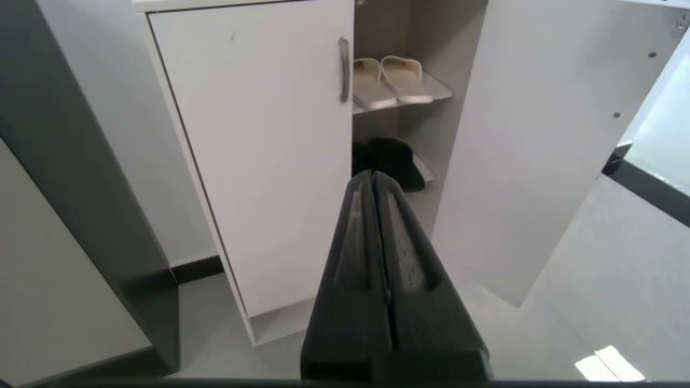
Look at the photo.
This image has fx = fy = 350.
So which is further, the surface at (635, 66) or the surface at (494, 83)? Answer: the surface at (494, 83)
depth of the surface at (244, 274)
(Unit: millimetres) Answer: about 679 mm
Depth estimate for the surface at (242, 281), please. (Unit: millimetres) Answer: about 688 mm
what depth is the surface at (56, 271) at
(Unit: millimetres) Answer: about 499 mm
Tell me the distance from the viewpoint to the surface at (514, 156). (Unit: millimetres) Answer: about 588 mm
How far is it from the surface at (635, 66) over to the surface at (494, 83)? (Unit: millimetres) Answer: about 180 mm
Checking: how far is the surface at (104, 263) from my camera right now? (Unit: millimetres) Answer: about 533 mm
